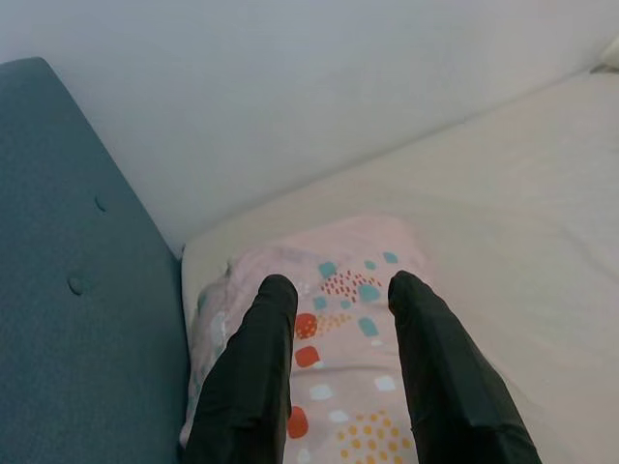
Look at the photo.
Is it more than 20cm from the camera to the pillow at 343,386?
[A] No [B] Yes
[B] Yes

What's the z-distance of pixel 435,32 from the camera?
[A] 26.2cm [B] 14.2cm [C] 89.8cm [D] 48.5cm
[C] 89.8cm

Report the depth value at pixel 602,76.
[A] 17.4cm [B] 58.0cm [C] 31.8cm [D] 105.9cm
[D] 105.9cm

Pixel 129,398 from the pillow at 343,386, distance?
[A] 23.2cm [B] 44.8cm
[A] 23.2cm

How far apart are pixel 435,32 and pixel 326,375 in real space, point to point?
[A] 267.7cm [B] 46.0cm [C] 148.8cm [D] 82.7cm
[D] 82.7cm

